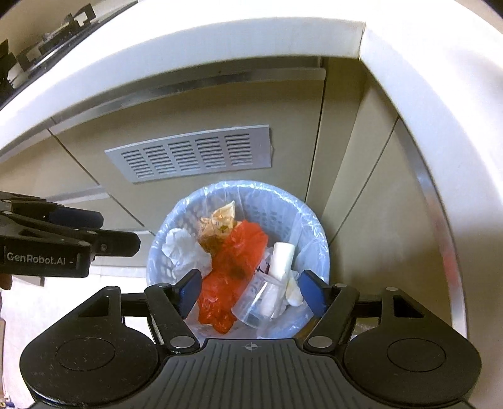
Does the white paper roll come in wider than 2 in? Return a boolean.

False

Considering the location of the orange plastic bag at [232, 270], what displacement along the camera's left/right, up/down and forward/back would the pale blue waste basket at [301, 216] need to reach it? [inches]

3.7 left, then 2.9 down, then 0.2 back

The crumpled white bag at [185, 248] is the target. Which way does the white paper roll have to move in the image to reach it, right or left?

left

In this image, would the brownish wrapper be right or left of the pale blue waste basket at [301, 216]?

left

Say whether the grey vent grille appears up or down from the white paper roll in the image.

up

Direction check: does moving the grey vent grille to the white paper roll mean going left or right in the image?

right

If the robot picked up the grey vent grille, which way would it have to carry it in the image to reach the crumpled white bag at [185, 248], down or up?

down

